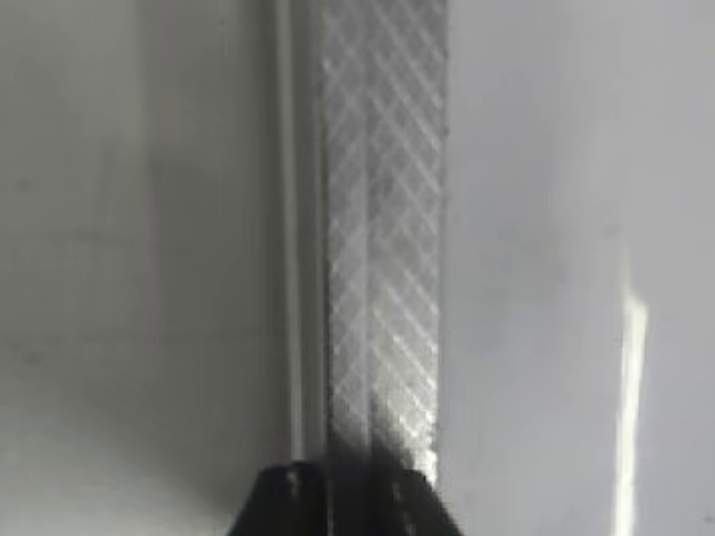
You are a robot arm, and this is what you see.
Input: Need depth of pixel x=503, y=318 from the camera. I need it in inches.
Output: 4.7 inches, roughly.
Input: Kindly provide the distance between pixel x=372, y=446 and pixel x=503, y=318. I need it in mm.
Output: They're about 22 millimetres apart.
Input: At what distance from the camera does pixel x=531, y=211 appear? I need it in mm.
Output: Close to 117 millimetres.
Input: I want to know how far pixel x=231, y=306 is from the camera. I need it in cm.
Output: That's 11.0 centimetres.
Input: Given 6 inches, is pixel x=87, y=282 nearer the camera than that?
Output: Yes
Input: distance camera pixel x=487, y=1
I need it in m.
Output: 0.107 metres.
